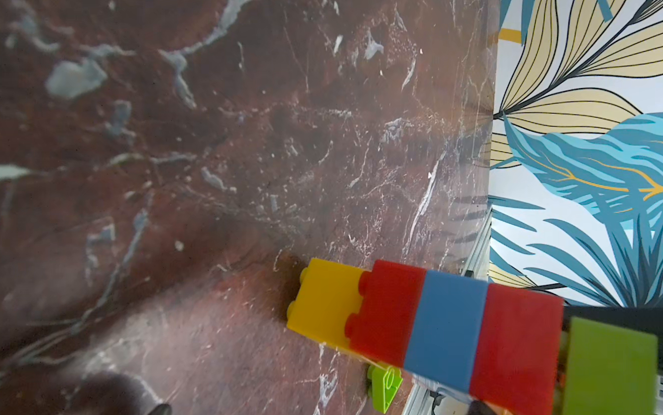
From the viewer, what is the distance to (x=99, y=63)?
0.265ft

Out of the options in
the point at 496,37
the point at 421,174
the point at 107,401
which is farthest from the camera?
the point at 496,37

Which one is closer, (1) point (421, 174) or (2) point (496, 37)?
(1) point (421, 174)

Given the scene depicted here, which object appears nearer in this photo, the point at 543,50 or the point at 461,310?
the point at 461,310

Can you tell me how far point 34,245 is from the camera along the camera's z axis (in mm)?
72

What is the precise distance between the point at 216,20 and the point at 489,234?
71.4cm

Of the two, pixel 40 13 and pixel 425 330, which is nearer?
pixel 40 13

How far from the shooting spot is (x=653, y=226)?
0.58 metres

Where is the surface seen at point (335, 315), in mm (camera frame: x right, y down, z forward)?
(1, 40, 129)

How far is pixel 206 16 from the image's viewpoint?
0.344 ft

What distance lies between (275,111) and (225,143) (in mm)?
28

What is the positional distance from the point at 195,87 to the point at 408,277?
8.9 cm

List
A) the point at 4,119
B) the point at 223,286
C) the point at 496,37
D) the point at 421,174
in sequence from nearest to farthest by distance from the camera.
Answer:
the point at 4,119
the point at 223,286
the point at 421,174
the point at 496,37

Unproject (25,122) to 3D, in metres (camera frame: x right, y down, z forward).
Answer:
(-0.065, -0.017, 0.069)

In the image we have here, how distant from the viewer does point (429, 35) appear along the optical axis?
0.28m

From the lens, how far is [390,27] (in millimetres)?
216

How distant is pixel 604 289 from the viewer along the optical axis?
653 millimetres

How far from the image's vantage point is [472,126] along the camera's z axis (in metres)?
0.46

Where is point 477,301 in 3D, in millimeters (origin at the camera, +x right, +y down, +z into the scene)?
(44, 27, 102)

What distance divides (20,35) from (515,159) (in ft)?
2.33

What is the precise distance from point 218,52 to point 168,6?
1.8 centimetres

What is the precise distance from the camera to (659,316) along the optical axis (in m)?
0.10
